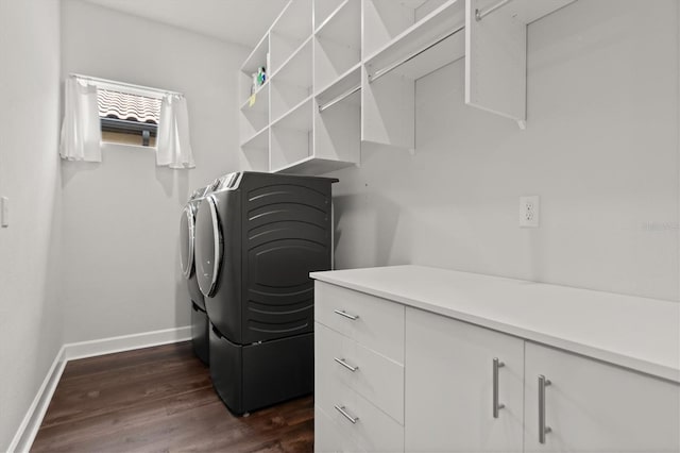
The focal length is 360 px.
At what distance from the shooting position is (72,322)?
287 cm

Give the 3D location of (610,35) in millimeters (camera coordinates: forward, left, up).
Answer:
(1135, -849, 598)

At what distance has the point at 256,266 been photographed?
6.46 ft

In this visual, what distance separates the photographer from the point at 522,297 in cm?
108

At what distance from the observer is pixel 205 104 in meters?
3.38

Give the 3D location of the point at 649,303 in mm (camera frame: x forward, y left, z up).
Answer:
(1000, -856, -213)

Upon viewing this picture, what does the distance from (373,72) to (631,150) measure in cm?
109

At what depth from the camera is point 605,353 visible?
638 millimetres

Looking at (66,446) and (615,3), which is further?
(66,446)

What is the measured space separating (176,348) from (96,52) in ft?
8.24

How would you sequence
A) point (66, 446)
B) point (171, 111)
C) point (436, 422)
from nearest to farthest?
point (436, 422), point (66, 446), point (171, 111)

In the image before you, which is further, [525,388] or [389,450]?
[389,450]

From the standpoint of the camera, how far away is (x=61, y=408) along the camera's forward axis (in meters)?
2.08

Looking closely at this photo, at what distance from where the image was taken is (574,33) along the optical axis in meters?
1.23

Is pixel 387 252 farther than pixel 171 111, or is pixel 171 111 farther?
pixel 171 111

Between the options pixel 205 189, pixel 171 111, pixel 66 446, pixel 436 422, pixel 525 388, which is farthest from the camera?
pixel 171 111

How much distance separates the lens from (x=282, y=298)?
2.06 meters

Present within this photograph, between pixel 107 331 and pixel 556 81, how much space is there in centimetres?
347

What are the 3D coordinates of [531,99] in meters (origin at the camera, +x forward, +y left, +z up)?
(1.35, -0.72, 0.47)

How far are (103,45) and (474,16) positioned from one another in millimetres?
3048

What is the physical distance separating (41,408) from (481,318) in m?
2.43

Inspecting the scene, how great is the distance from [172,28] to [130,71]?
0.56 meters

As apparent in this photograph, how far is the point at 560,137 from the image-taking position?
1261mm
